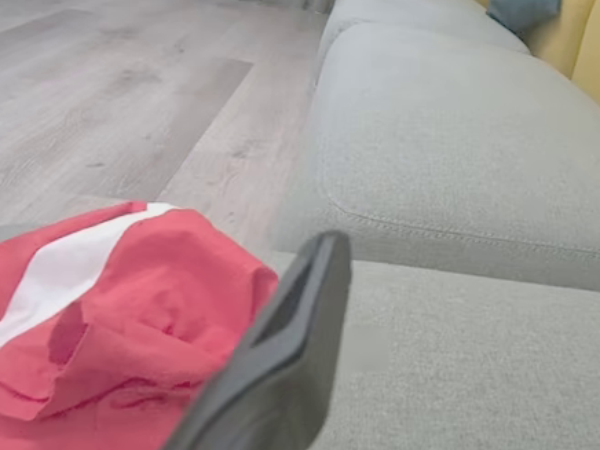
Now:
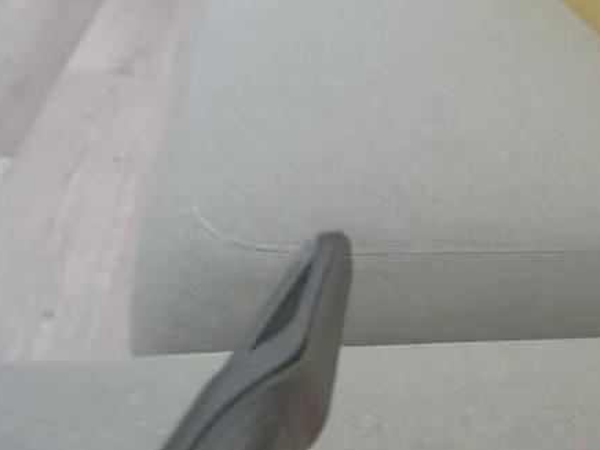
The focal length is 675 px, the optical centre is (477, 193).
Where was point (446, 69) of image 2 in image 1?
[511, 134]
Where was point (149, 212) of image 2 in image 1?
[292, 200]
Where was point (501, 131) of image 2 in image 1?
[550, 172]
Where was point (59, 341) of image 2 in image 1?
hidden
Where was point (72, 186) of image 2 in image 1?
hidden
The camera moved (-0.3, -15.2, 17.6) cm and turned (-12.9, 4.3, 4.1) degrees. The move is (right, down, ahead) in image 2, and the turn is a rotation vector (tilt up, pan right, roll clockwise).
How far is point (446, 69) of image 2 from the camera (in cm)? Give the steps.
Match in image 1: (511, 134)
Lens distortion: small
With the camera's turn undone = (511, 134) rotated by (12.9, -4.3, -4.1) degrees = (450, -25)
Disparity in y = -25 - 69 = -94 px
Pixels from centre = -25 - 193 = -218 px
Depth = (focal length * move down - pixels from centre * move ahead) / disparity = (675 * (-15.2) - (-218) * 17.6) / (-94) = (-10260 - (-3836.8)) / (-94) = -6423.2 / (-94) = 68.3 cm
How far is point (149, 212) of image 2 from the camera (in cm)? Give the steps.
Match in image 1: (292, 200)
Lens distortion: small
With the camera's turn undone = (292, 200) rotated by (12.9, -4.3, -4.1) degrees = (227, 60)
Disparity in y = 60 - 212 = -152 px
Pixels from centre = 60 - 193 = -133 px
Depth = (focal length * move down - pixels from centre * move ahead) / disparity = (675 * (-15.2) - (-133) * 17.6) / (-152) = (-10260 - (-2340.8)) / (-152) = -7919.2 / (-152) = 52.1 cm
